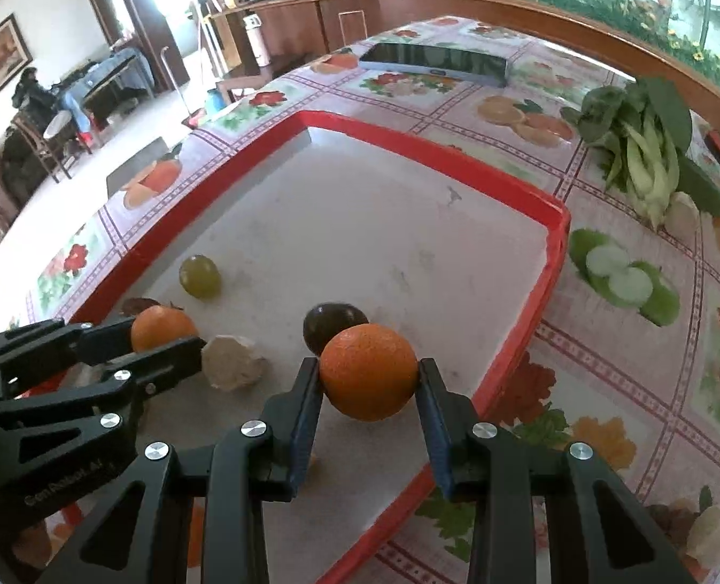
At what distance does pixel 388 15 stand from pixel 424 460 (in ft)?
4.635

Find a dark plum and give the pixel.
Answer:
[330, 325]

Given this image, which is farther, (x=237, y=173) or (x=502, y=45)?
(x=502, y=45)

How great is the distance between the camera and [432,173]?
0.186m

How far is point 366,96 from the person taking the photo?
271mm

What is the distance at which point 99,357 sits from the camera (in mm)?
126

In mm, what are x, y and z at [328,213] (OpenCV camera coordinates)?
(-19, -47, 192)

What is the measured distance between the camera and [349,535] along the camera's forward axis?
4.19 inches

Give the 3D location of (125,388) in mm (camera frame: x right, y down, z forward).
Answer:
(-84, 35, 92)

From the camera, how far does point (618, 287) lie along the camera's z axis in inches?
5.57

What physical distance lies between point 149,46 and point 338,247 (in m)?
3.646

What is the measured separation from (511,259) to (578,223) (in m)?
0.060

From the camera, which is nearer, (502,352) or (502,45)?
(502,352)

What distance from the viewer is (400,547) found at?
10.3 centimetres

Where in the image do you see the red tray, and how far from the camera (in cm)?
[555,258], 12.7 cm

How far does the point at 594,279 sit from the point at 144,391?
0.222m

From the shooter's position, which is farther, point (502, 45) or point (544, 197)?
point (502, 45)

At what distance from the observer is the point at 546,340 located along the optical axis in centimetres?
13.7

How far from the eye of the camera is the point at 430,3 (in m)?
0.811
